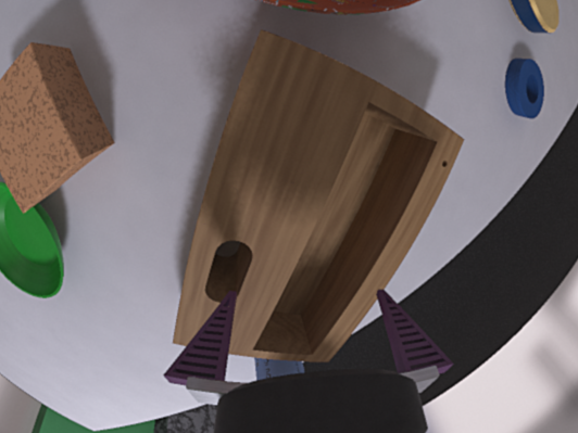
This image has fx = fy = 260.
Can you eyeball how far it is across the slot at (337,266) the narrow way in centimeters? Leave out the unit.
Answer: 5.4
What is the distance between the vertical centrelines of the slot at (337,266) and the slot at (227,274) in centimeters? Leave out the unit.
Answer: 6.9
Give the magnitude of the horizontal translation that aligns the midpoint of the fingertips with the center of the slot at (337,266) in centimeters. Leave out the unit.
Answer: 2.4
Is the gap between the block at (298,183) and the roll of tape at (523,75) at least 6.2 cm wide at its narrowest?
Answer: Yes.
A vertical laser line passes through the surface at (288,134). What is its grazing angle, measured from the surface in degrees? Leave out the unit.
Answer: 90
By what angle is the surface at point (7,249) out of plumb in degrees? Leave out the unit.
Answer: 42
